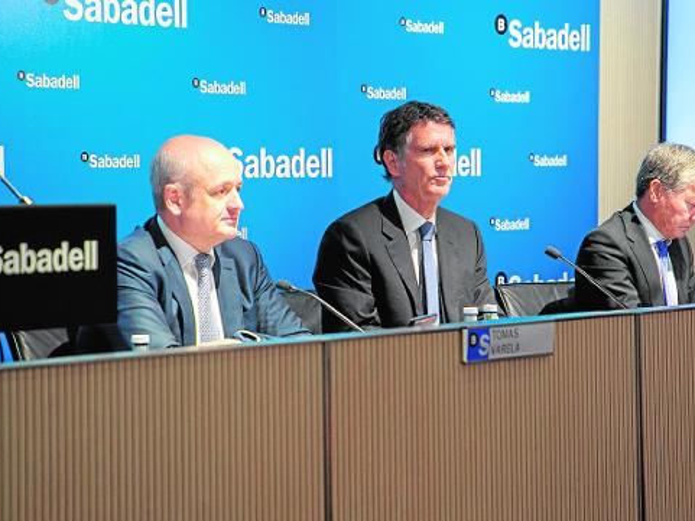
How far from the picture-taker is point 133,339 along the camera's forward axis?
2548mm

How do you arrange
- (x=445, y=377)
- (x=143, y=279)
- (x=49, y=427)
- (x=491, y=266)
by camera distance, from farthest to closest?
(x=491, y=266), (x=143, y=279), (x=445, y=377), (x=49, y=427)

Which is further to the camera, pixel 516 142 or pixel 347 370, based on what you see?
pixel 516 142

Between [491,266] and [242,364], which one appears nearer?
[242,364]

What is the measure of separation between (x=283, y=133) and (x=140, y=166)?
2.05 ft

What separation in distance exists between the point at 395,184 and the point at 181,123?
103 centimetres

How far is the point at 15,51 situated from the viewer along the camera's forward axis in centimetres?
438

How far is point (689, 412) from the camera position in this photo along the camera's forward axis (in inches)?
114

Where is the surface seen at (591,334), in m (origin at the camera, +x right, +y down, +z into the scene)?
(0.53, 0.16, 2.76)

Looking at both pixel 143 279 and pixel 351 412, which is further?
pixel 143 279

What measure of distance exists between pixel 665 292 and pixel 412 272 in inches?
40.1

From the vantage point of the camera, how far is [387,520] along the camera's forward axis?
8.03ft

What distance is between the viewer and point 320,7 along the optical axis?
16.6ft

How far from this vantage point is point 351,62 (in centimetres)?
519

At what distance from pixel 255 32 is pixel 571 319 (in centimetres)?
252

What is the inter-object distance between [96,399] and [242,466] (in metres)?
0.31

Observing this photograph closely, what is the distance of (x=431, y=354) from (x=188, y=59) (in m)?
2.53

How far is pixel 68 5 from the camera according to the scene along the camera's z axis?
4485mm

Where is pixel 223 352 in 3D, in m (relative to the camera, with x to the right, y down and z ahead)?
(-0.22, 0.16, 2.26)

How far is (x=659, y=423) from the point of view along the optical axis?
113 inches

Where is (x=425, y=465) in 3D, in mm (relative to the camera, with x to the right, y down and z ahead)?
(153, 402, 2514)

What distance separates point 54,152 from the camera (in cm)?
446

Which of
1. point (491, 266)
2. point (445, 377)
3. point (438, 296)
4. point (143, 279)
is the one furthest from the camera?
point (491, 266)
